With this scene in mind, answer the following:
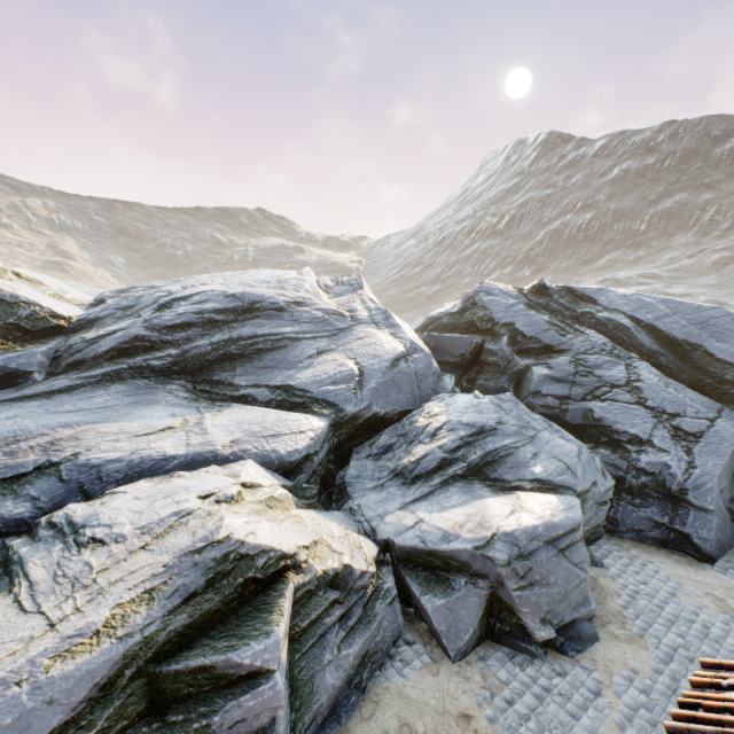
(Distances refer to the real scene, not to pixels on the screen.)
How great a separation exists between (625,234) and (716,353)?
69.4m

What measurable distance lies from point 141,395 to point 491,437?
407 inches

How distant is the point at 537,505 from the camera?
8289 mm

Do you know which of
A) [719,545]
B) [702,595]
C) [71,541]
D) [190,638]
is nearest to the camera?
[190,638]

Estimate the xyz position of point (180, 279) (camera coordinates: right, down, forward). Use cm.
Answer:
(-1021, -481, 2011)

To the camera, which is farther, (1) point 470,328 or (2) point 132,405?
(1) point 470,328

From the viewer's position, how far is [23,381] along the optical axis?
11695mm

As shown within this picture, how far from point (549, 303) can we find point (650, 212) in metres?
72.6

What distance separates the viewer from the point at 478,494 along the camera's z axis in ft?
29.2

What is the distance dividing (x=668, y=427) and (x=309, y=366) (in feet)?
37.8

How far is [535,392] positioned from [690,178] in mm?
86087

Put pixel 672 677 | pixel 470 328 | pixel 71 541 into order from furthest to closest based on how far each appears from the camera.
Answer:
pixel 470 328
pixel 672 677
pixel 71 541

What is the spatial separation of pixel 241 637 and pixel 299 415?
562 centimetres

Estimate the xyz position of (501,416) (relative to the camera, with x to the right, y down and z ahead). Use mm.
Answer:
(4151, 1537, 11305)

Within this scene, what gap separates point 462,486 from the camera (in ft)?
30.4

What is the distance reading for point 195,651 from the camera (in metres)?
4.38

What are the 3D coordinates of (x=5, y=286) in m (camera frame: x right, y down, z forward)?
(-12.94, -2.89, 13.12)

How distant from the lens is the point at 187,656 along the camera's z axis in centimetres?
433

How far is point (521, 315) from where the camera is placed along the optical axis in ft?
52.8

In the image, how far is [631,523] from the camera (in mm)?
10773

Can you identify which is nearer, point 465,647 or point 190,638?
point 190,638

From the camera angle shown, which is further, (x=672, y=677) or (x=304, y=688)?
(x=672, y=677)

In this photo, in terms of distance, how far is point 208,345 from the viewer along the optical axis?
497 inches
